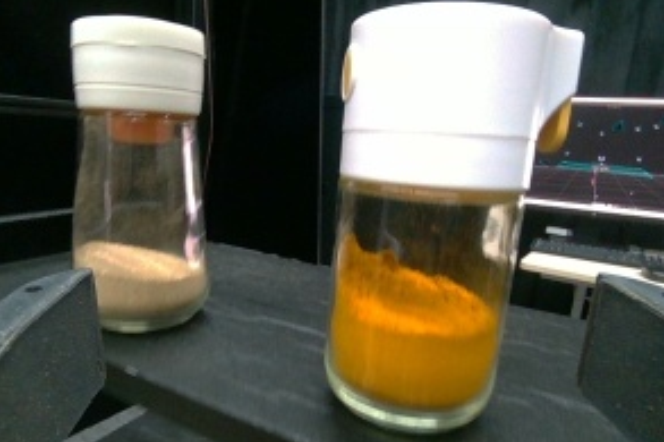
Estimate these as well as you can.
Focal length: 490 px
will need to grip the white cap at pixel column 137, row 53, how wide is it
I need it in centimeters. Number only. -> 3
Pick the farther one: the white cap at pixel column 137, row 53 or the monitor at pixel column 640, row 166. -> monitor
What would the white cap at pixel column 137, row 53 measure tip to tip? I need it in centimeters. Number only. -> 5
